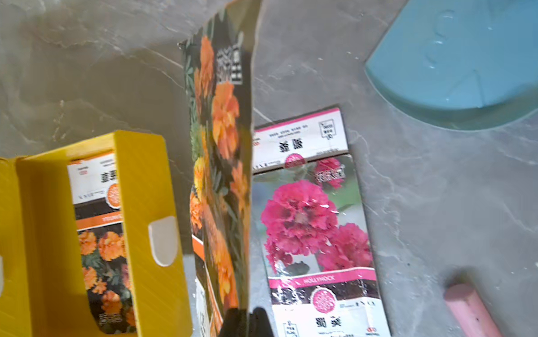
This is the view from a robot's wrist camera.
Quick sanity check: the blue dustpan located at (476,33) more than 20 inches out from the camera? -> No.
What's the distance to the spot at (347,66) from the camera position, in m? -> 0.315 metres.
